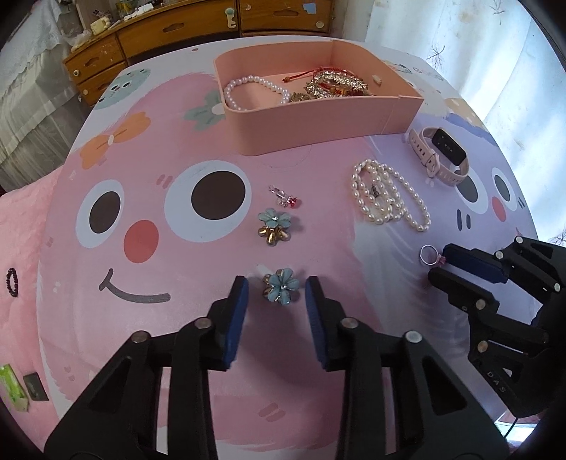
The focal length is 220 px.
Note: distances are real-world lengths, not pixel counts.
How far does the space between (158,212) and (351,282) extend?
14.8 centimetres

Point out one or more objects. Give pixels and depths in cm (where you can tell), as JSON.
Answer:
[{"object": "pink watch", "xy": [442, 155], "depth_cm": 18.0}, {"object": "pearl bracelet", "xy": [254, 87]}, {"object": "pink blanket", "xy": [17, 219]}, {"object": "cartoon-face cover", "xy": [141, 229], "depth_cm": 14.4}, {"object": "pearl necklace", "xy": [389, 195]}, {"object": "red-stone ring", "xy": [285, 196]}]

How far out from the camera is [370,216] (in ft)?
0.48

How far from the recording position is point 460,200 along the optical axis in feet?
0.52

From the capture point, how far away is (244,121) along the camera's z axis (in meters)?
0.14

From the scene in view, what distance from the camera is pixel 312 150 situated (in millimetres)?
173

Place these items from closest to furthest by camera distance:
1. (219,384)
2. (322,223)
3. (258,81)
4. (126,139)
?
(219,384) → (322,223) → (126,139) → (258,81)

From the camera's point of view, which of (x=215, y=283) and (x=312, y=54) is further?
(x=312, y=54)

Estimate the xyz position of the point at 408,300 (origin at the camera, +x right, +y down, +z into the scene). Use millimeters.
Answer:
(91, 54, 125)

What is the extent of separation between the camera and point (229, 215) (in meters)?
0.15

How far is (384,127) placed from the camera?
176mm

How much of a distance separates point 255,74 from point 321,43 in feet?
0.30

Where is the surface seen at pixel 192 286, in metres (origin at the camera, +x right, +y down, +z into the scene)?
(-0.055, 0.041, 0.129)

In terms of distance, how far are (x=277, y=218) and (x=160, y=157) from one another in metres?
0.13

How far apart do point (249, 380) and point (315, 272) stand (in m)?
0.08

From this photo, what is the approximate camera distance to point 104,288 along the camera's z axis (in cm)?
12.4

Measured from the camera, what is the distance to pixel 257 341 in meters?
0.12

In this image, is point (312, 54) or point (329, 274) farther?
point (312, 54)
